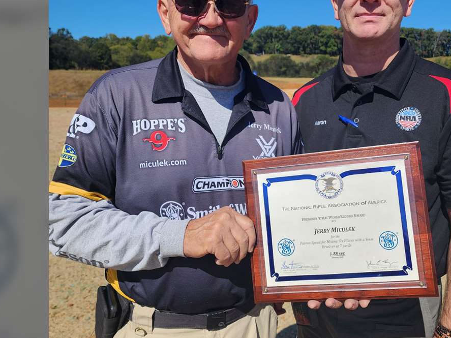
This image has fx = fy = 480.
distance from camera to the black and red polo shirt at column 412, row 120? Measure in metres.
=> 1.007 metres
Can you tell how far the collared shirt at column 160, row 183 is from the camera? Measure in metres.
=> 0.917 metres
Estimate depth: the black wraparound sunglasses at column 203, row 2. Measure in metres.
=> 0.962 metres
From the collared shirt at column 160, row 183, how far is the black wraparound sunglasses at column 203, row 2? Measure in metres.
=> 0.372 metres
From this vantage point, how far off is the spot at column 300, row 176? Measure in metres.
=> 0.876 metres
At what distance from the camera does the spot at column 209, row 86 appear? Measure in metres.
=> 1.000 metres
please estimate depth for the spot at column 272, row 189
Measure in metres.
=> 0.887 metres
